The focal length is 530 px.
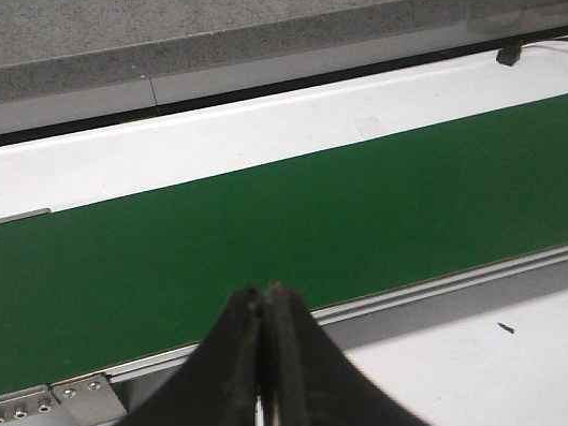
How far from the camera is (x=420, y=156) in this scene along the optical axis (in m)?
0.45

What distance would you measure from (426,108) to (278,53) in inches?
7.02

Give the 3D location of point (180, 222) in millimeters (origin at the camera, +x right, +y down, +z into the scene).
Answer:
(-81, 8, 413)

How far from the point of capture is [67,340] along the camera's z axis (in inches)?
13.73

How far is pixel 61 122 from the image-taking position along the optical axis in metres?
0.59

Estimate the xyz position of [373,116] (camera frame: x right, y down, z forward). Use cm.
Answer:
(10.0, -10.9, 59.6)

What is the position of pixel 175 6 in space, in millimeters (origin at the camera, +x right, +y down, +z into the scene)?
(-120, -228, 576)

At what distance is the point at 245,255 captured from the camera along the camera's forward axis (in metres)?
0.39

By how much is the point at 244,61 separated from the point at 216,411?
0.55m

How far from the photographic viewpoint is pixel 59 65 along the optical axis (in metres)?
0.53

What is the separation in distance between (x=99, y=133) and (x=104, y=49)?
0.10 metres

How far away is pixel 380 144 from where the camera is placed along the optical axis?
463 millimetres

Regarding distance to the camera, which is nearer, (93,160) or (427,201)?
(427,201)

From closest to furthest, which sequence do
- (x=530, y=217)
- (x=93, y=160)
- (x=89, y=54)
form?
(x=530, y=217) → (x=89, y=54) → (x=93, y=160)

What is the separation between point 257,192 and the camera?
0.43m

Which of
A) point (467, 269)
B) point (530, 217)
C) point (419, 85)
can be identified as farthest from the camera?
point (419, 85)

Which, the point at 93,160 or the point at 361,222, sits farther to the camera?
the point at 93,160

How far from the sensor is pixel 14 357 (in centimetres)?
34.1

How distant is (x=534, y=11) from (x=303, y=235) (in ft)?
1.50

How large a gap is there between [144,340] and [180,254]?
2.82 inches

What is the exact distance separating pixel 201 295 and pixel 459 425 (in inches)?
7.89

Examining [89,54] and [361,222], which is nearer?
[361,222]

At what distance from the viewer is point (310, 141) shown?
0.57 metres
